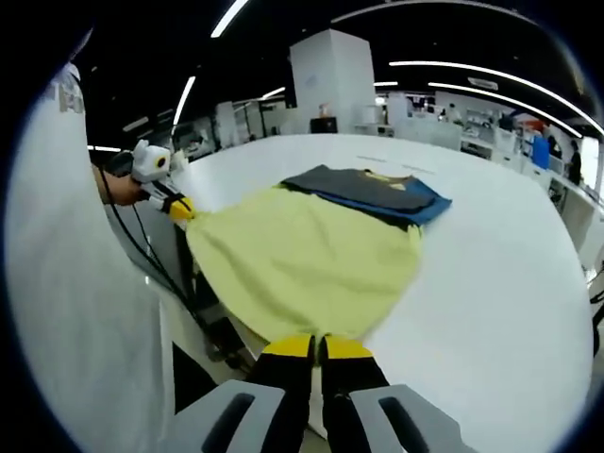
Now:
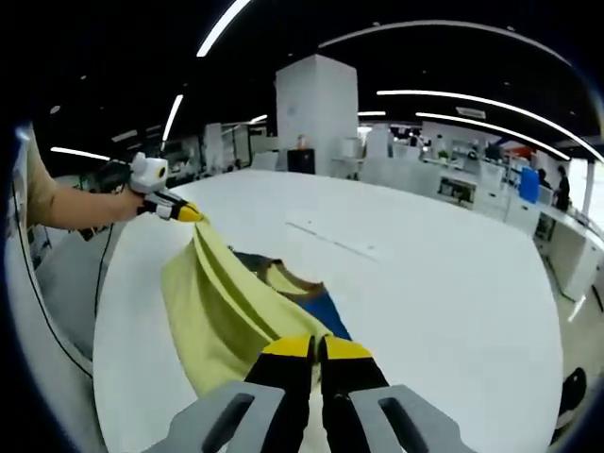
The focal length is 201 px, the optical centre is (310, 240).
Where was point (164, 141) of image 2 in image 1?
[175, 124]
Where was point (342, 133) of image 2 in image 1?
[361, 102]
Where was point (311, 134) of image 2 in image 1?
[332, 103]
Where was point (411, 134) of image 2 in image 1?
[425, 104]
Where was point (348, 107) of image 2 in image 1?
[365, 77]
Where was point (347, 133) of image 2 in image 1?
[367, 101]
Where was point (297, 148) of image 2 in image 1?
[320, 117]
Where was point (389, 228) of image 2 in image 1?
[433, 161]
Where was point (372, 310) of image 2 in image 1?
[446, 190]
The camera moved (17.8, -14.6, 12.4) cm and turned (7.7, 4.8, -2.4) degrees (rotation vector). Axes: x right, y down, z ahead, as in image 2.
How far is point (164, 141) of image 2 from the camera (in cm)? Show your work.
Match in image 1: (175, 124)
Lens distortion: too large to triangulate
Depth ≈ 395.7 cm
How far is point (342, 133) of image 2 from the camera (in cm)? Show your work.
Match in image 1: (361, 102)
Lens distortion: too large to triangulate
Depth ≈ 283.4 cm
